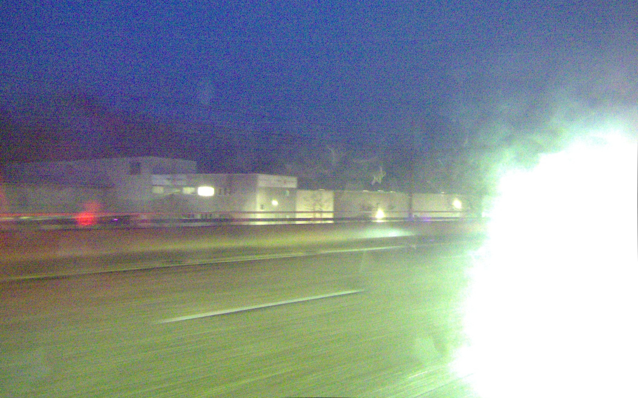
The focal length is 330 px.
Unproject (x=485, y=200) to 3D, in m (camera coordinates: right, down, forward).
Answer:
(22.83, -0.07, 45.48)

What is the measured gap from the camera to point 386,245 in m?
10.4

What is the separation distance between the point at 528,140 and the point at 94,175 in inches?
2903

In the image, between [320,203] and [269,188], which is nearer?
[269,188]

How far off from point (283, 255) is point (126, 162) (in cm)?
6266

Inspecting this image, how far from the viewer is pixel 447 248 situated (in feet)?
32.5

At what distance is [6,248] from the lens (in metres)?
5.85

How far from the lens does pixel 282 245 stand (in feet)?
28.2

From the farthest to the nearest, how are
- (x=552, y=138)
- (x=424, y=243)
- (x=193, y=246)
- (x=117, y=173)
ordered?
(x=117, y=173) → (x=552, y=138) → (x=424, y=243) → (x=193, y=246)

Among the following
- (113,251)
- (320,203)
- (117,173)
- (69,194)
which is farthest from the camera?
(117,173)

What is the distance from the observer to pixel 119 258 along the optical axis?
6.71 meters

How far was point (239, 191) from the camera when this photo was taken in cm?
4587

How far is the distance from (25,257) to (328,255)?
6392 mm

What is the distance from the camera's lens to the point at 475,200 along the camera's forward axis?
48296 mm

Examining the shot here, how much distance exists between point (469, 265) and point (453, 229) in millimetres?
4903

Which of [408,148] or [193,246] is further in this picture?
[408,148]

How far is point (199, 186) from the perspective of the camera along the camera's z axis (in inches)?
1990

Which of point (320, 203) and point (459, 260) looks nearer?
point (459, 260)

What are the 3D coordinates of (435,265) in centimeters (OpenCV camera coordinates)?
(263, 143, 753)

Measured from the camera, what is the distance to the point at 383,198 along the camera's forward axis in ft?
227

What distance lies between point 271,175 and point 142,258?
134 feet

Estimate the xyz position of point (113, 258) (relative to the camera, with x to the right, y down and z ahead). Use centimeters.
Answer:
(-422, 113, 666)

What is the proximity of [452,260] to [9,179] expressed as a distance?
214 ft
